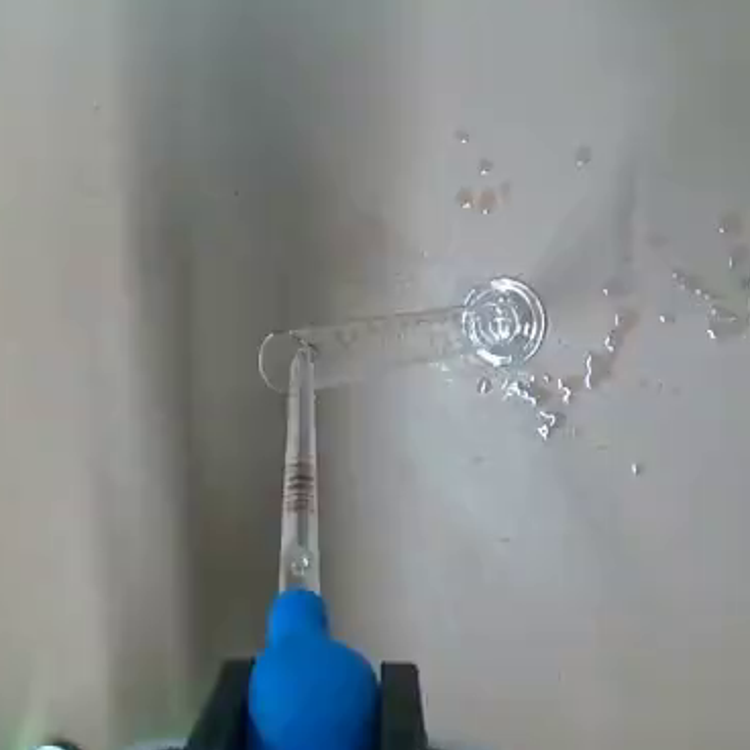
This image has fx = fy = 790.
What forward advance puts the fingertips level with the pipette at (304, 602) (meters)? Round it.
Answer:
0.01 m
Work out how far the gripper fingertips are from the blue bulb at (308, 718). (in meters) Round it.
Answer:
0.03 m
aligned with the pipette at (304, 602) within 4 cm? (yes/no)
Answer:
yes
